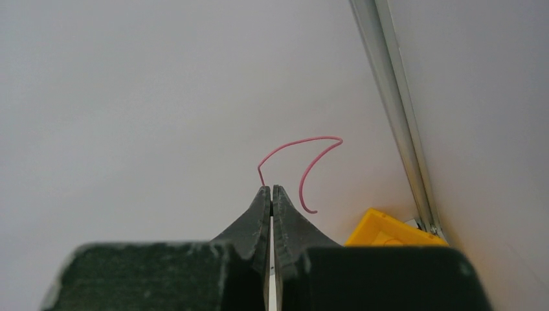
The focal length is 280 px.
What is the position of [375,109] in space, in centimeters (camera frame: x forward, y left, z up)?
(39.9, -14.4, 7.0)

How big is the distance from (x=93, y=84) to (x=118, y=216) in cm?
27.1

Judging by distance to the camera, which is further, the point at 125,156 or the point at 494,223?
the point at 125,156

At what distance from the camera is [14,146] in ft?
1.301

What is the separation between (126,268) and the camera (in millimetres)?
31

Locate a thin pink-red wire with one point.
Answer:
(303, 140)

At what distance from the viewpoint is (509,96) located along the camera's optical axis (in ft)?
0.585

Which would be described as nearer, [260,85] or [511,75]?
[511,75]

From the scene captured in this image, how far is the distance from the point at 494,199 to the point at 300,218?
0.264 metres

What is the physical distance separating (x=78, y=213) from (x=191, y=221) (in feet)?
0.651

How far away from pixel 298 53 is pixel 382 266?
33.5 cm

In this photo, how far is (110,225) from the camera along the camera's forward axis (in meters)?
0.533

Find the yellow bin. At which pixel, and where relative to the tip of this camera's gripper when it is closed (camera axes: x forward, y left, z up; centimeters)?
(382, 233), offset (44.4, -23.0, -14.3)

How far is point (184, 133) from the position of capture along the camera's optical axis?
1.321 ft

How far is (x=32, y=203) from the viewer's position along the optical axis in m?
0.476

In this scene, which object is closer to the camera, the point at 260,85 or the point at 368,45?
the point at 368,45

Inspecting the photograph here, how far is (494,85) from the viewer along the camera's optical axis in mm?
188

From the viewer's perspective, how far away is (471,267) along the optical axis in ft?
0.106

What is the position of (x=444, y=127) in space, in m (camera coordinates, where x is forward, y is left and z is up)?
(0.307, -0.188, 0.033)
